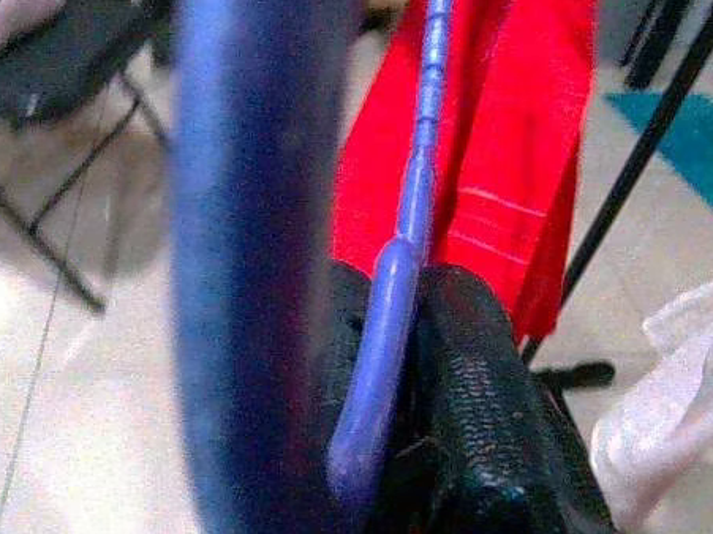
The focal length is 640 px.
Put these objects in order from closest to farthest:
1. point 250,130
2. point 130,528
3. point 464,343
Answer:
point 250,130, point 464,343, point 130,528

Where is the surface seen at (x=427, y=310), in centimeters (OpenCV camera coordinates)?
(0.8, 0.5, 7.1)

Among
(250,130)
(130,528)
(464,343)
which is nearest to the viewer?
(250,130)

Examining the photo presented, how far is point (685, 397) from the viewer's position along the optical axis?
0.529m

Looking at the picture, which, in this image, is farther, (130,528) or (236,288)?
(130,528)

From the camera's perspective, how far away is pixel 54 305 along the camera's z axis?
105.2 centimetres

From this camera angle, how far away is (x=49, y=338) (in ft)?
3.269

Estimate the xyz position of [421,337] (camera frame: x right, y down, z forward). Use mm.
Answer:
(7, 8, 69)

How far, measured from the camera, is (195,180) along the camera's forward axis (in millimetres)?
47

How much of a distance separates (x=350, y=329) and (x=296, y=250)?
0.020 m

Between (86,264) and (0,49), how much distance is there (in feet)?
1.242

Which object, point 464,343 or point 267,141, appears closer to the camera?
point 267,141

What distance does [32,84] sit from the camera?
854 millimetres

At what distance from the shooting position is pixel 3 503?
823 mm

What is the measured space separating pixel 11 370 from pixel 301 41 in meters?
1.064

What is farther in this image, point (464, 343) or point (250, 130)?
point (464, 343)

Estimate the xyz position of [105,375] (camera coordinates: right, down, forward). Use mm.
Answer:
(-378, 163, 953)

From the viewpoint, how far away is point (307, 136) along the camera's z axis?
0.155 feet

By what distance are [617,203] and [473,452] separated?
0.748 m

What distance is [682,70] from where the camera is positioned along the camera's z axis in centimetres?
64.5

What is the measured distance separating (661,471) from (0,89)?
2.976 feet

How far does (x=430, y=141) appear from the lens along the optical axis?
8.9cm
